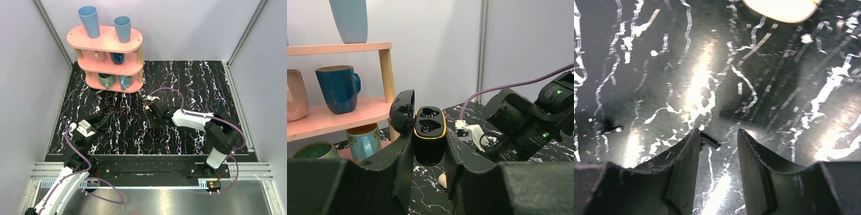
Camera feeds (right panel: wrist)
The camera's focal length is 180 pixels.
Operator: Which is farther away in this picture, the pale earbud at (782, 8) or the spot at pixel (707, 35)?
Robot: The spot at pixel (707, 35), I'd say.
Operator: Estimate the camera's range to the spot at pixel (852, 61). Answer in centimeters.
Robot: Its depth is about 13.1 centimeters.
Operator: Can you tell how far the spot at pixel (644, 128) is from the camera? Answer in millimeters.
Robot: That's 204 millimeters.
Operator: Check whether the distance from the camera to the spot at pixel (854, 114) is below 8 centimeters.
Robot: No.
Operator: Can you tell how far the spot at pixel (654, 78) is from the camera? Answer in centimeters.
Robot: 18.0 centimeters, roughly.
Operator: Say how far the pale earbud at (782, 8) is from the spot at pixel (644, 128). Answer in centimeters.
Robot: About 18.0 centimeters apart.
